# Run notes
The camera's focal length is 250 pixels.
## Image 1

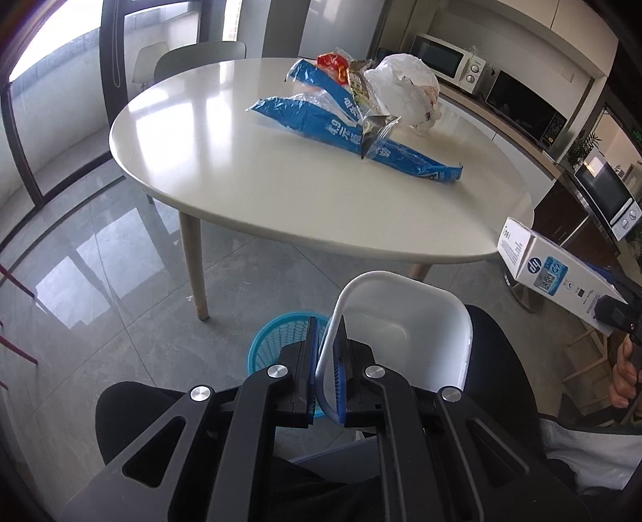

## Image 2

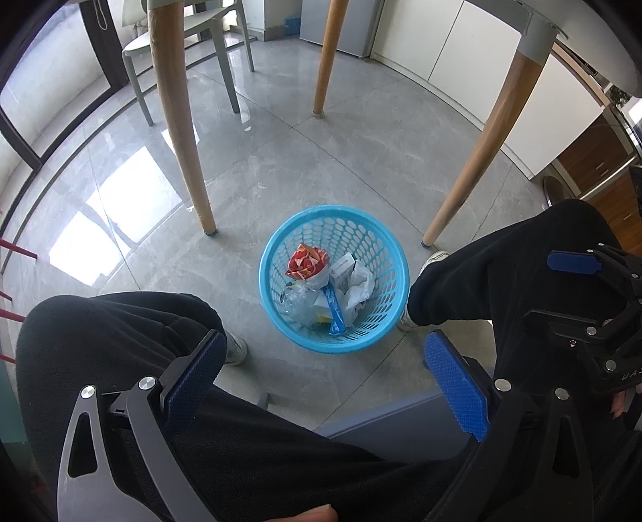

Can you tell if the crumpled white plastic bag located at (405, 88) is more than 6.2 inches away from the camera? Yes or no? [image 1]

yes

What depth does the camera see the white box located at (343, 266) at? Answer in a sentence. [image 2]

The white box located at (343, 266) sits about 22.7 inches away.

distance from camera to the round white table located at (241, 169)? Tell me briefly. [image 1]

Somewhere near 6.5 inches.

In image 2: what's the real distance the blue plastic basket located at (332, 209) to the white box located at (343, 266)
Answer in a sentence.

My estimate is 6.3 inches.

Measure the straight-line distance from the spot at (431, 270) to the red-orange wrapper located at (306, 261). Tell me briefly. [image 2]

roughly 11.5 inches

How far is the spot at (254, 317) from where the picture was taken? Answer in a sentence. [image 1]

It's about 33.4 inches away.

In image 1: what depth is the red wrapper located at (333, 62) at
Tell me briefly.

Somewhere near 11.3 inches.

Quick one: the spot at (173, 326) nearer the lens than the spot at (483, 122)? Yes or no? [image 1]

yes

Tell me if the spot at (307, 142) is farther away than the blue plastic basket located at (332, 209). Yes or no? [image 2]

yes

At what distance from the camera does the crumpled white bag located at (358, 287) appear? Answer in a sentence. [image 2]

That's 21.4 inches.

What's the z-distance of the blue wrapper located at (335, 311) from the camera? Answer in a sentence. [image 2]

That's 20.4 inches.

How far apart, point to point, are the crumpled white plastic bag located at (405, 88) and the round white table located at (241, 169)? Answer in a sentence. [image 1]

They're about 8.7 inches apart.

